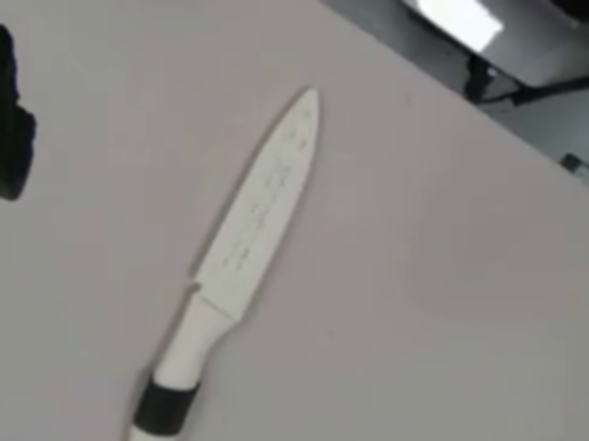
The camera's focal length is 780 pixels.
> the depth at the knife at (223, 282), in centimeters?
Approx. 33.9 cm.
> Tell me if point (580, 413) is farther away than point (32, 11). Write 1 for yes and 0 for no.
1
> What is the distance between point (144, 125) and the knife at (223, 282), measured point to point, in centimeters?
Approx. 7.3 cm.
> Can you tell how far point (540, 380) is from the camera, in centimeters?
Approx. 35.8 cm.
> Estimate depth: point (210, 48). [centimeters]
Approx. 31.7 cm.
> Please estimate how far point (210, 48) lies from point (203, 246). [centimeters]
Approx. 8.3 cm.
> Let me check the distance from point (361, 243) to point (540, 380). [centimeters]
Approx. 10.8 cm.
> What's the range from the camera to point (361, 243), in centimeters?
Approx. 33.8 cm.
